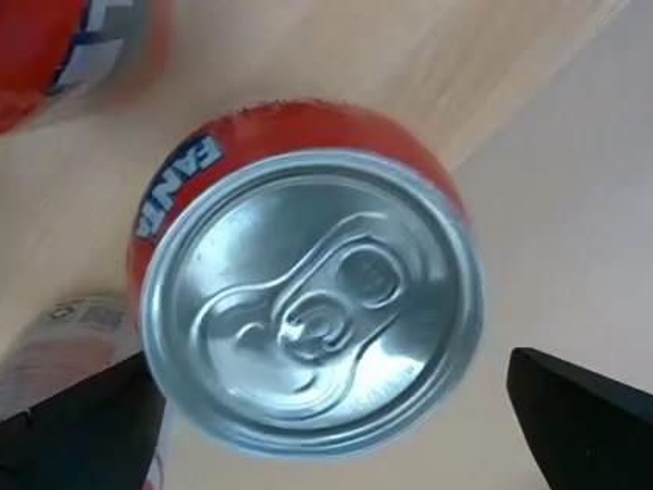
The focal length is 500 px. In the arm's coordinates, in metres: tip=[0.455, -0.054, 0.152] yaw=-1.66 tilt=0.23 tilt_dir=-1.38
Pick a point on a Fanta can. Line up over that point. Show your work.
Fanta can: pixel (312, 317)
Where the gripper would land: (340, 371)
Offset right in the image: about -0.011 m
Offset up in the image: about 0.020 m
Image right, in the arm's axes = (cos(yaw), sin(yaw)) = (cos(-1.66), sin(-1.66)) = (-0.089, -0.996)
Image up, in the arm's axes = (-sin(yaw), cos(yaw)) = (0.996, -0.089)
Move = offset right * image right + offset up * image up = -0.011 * (-0.089, -0.996) + 0.020 * (0.996, -0.089) = (0.021, 0.009) m
Target = tip + move = (0.455, -0.054) + (0.021, 0.009) = (0.476, -0.045) m
Distance to move = sqrt(0.021^2 + 0.009^2) = 0.023 m
Lined up before moving (within 0.02 m)? 0.023 >= 0.02, so no
